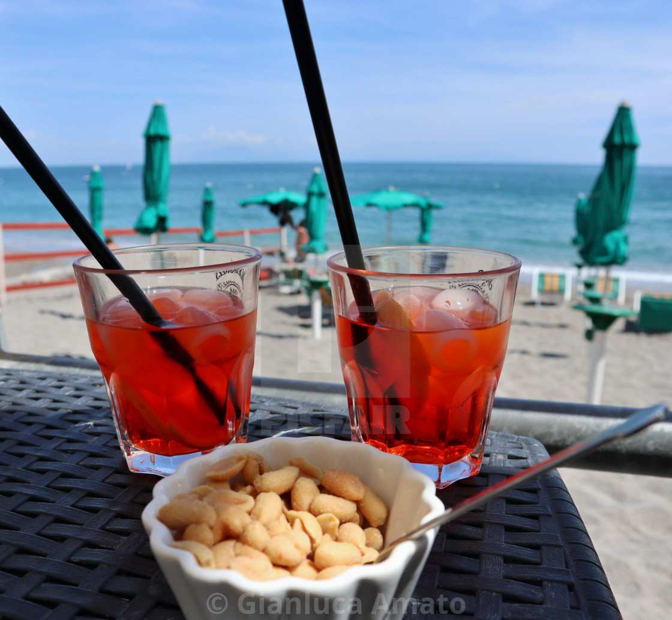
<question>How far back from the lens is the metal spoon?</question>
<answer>Close to 10.9 in.</answer>
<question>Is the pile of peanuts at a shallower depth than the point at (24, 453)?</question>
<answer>yes</answer>
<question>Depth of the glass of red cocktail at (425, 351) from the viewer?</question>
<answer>About 13.0 in.</answer>
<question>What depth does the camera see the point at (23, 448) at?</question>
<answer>About 14.0 in from the camera.</answer>
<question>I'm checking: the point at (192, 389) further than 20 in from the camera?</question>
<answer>no</answer>
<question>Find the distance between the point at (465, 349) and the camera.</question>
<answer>Depth: 13.0 in.</answer>
